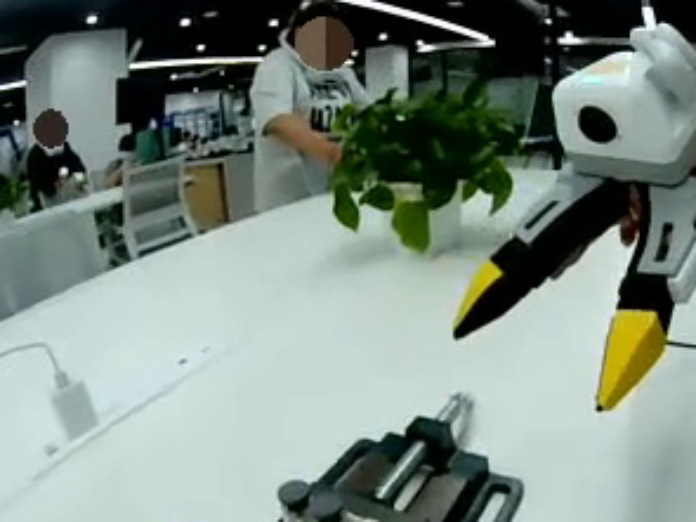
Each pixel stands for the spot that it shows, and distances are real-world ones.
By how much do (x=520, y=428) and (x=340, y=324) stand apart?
0.970 feet

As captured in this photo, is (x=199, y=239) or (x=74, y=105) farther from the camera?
(x=74, y=105)

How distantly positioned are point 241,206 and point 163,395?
4.472m

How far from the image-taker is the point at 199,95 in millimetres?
6101

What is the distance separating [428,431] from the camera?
316mm

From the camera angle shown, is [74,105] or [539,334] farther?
[74,105]

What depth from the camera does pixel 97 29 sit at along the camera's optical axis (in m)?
4.984

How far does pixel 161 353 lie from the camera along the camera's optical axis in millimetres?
603

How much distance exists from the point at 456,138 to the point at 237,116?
19.544ft

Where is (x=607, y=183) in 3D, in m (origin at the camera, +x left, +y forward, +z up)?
(-0.145, 0.255, 0.049)

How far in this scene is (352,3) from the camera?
514.3 cm

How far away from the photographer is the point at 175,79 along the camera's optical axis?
590.1 cm

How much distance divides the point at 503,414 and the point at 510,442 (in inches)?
1.58

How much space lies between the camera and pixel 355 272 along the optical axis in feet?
2.673

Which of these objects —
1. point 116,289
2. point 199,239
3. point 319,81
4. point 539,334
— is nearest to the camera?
point 539,334

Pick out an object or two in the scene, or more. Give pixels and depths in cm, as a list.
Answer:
- potted plant (425, 152): 78.8 cm

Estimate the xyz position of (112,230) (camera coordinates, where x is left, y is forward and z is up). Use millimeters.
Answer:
(1618, 3125, 253)

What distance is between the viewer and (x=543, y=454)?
33.2cm
